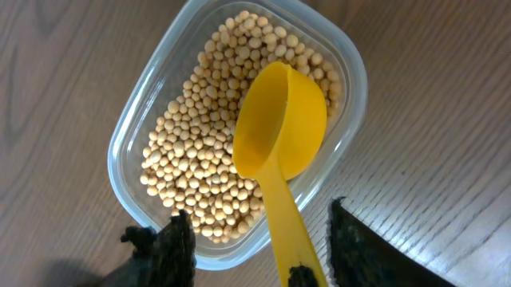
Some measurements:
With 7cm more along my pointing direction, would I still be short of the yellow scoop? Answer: no
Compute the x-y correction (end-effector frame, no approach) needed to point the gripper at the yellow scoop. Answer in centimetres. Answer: right by 1.9cm, then up by 2.7cm
